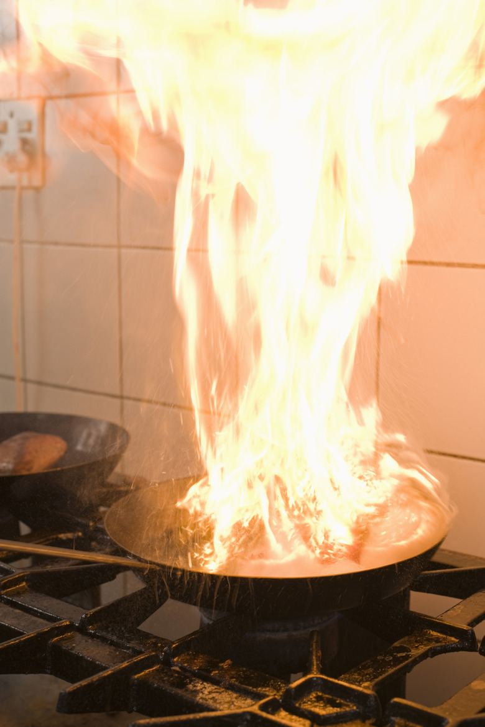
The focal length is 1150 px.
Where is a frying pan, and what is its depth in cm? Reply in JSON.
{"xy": [239, 594], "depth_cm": 80.6}
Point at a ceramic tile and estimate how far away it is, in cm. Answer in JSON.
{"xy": [152, 328], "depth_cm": 129.8}
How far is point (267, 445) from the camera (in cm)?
100.6
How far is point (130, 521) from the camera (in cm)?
93.5
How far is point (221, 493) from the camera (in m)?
0.97
